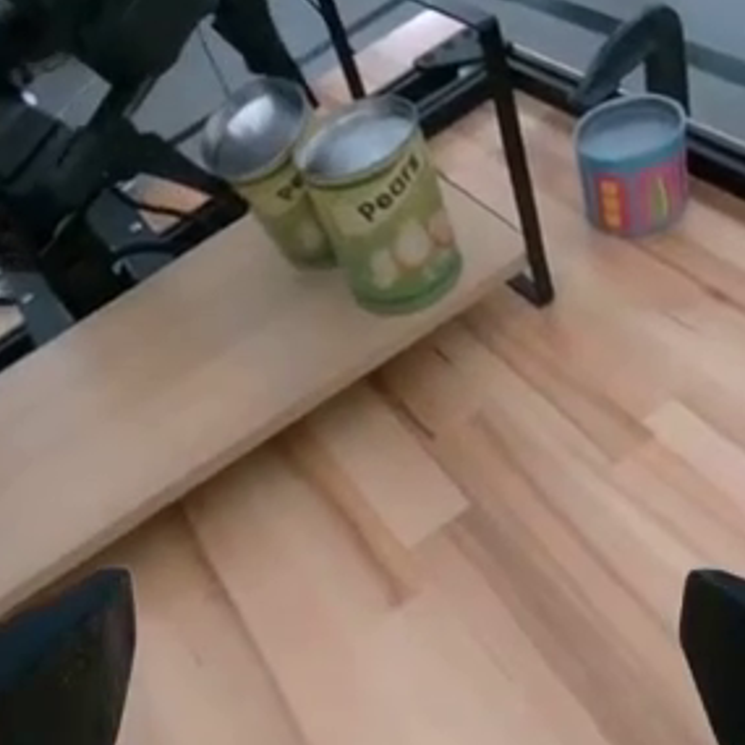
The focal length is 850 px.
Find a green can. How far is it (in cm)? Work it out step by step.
Position in the image: (367, 171)
Edges: (348, 109), (415, 310)
Apparent size = sqrt((415 - 348)^2 + (310 - 109)^2) = 212 px
Physical size: about 11.3 cm
Distance = focal length * physical size / apparent size = 850 * 11.3 / 212 = 45.3 cm
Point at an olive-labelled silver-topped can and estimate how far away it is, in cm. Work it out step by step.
Position in the image: (257, 126)
Edges: (249, 83), (274, 238)
Apparent size = sqrt((274 - 249)^2 + (238 - 83)^2) = 157 px
Physical size: about 8.7 cm
Distance = focal length * physical size / apparent size = 850 * 8.7 / 157 = 47.1 cm
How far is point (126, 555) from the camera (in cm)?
51.8
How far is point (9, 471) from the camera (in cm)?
53.0
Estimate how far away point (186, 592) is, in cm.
48.5
